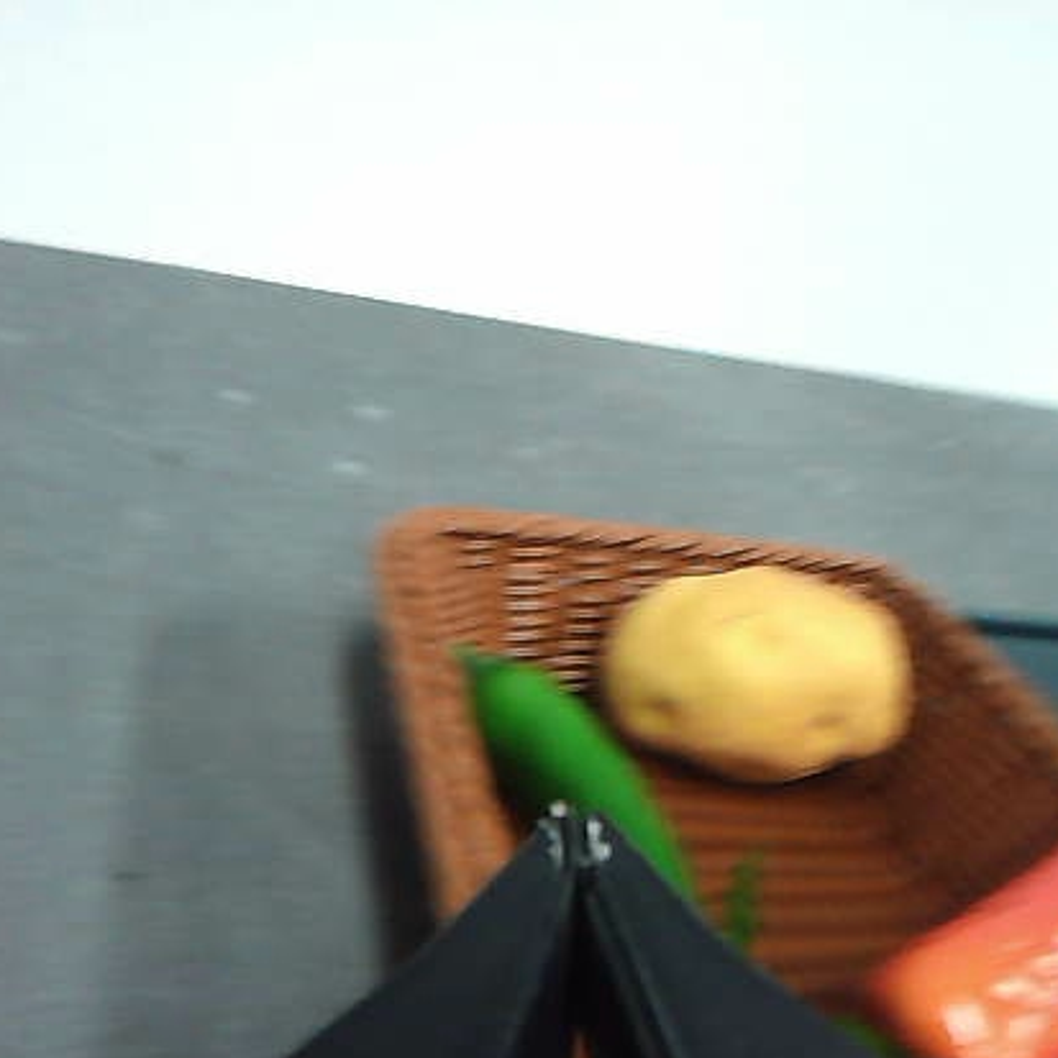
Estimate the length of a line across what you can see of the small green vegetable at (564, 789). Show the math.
Actual size ≈ 3.4 cm
Opposite edges: (523, 823), (619, 746)
Size in the image = √((619 - 523)² + (823 - 746)²) = 123 px
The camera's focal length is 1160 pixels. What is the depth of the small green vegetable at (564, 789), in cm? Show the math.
Distance = focal length × actual size / size in the image = 1160 × 3.4 / 123 = 32.1 cm
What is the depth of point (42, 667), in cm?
35.0
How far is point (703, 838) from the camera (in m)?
0.339
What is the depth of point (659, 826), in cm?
29.3
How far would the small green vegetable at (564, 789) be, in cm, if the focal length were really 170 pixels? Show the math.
Distance = focal length × actual size / size in the image = 170 × 3.4 / 123 = 4.7 cm
